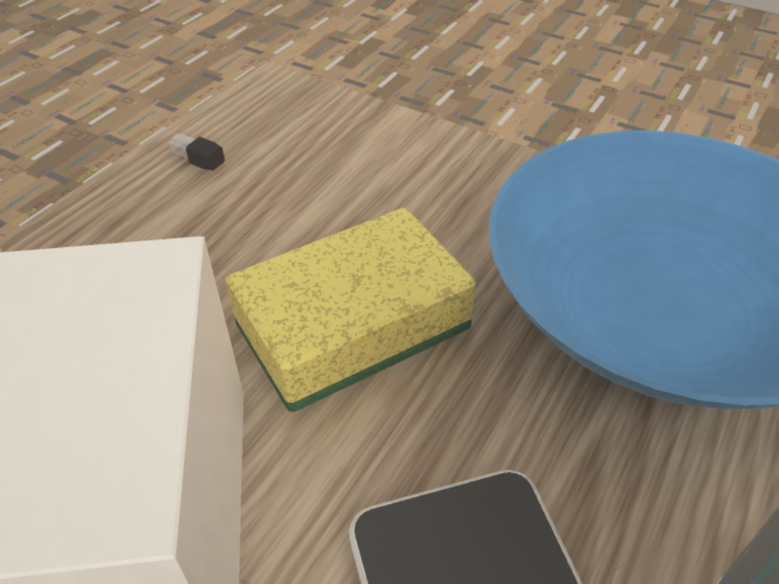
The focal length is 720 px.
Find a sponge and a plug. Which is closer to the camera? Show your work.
Sponge: at (350, 306), depth ≈ 31.3 cm
Plug: at (198, 151), depth ≈ 42.7 cm
Comparison: 31.3 < 42.7
Closer: sponge
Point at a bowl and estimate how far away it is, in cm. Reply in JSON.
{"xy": [650, 262], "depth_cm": 37.3}
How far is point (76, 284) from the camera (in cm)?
23.5
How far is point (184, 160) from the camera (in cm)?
44.3
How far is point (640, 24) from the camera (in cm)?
191.5
